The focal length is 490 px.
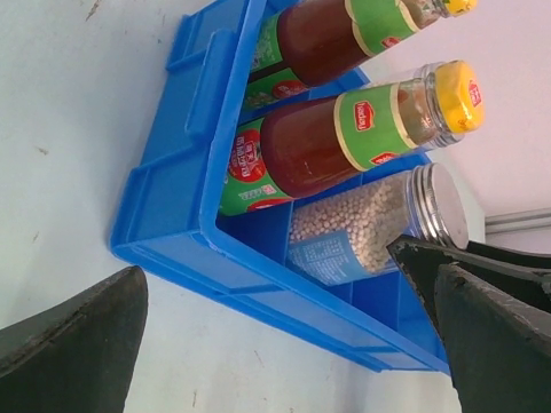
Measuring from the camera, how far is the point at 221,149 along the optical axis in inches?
9.86

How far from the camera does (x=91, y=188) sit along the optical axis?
11.10 inches

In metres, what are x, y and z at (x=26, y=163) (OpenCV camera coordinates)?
(-0.127, -0.022, 0.256)

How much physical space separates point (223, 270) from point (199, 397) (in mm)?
96

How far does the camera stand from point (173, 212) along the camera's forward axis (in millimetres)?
256

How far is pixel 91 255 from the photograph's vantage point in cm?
27.5

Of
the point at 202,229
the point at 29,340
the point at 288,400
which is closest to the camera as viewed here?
the point at 29,340

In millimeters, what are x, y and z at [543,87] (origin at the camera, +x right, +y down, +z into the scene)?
(362, -161, 650)

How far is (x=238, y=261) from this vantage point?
9.77 inches

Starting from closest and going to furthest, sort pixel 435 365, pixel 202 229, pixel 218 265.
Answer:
pixel 202 229, pixel 218 265, pixel 435 365

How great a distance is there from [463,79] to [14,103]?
0.221 metres

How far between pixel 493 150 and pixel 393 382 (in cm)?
43.9

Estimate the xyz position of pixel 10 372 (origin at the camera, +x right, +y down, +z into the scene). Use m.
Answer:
(-0.042, 0.026, 0.078)

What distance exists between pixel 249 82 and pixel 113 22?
92 millimetres

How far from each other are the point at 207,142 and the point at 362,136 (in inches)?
3.17

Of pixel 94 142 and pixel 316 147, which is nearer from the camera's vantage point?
pixel 316 147

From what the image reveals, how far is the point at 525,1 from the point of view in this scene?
547mm

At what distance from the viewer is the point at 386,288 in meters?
0.440

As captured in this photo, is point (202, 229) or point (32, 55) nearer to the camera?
point (202, 229)

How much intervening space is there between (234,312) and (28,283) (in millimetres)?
148

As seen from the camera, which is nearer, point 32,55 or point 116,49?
point 32,55

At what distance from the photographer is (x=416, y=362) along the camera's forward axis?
1.403ft

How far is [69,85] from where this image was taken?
28.3 cm
